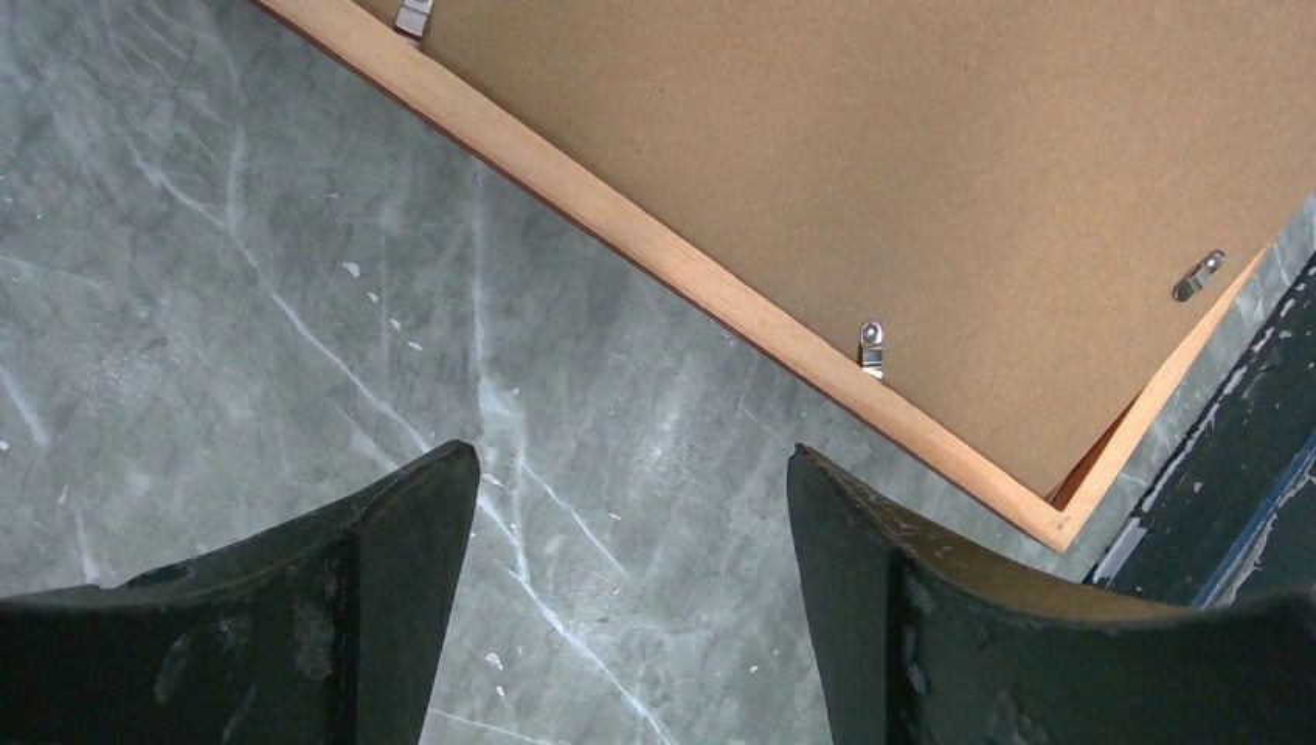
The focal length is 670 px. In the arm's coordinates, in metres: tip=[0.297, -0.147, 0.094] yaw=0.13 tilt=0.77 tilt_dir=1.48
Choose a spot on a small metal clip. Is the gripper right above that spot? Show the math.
Small metal clip: pixel (869, 334)
Spot straight below the gripper: (586, 393)
Error right in the picture: about 0.101 m
Error up in the picture: about 0.021 m
Picture right, in the arm's axes = (cos(yaw), sin(yaw)) = (cos(0.13), sin(0.13)) = (0.992, 0.130)
Picture up, in the arm's axes = (-sin(yaw), cos(yaw)) = (-0.130, 0.992)
Move = error right * picture right + error up * picture up = 0.101 * (0.992, 0.130) + 0.021 * (-0.130, 0.992) = (0.097, 0.034) m
Goal = tip + move = (0.297, -0.147) + (0.097, 0.034) = (0.394, -0.113) m
Distance to move = sqrt(0.097^2 + 0.034^2) = 0.103 m
Lined up (within 0.02 m)? 0.103 >= 0.02, so no
